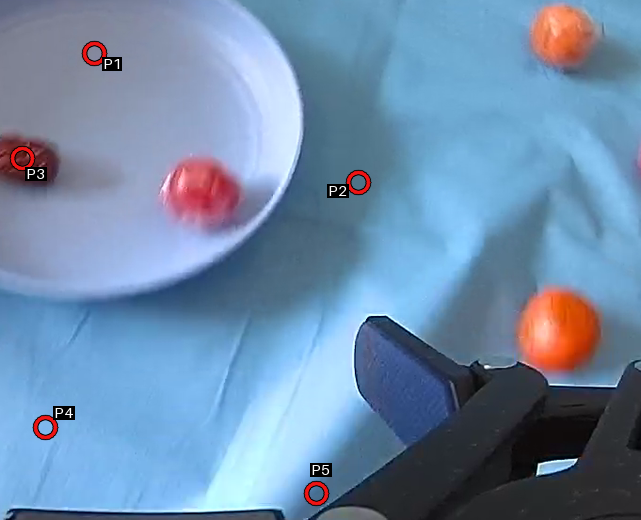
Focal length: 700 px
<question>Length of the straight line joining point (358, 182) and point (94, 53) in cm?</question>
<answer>14.7</answer>
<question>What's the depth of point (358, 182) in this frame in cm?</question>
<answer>33.2</answer>
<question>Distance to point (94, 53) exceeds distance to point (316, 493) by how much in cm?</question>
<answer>7.7</answer>
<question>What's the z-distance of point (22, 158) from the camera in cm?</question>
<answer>28.3</answer>
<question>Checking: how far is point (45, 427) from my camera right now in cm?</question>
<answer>25.3</answer>
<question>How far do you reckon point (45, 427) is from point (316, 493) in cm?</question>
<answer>10.6</answer>
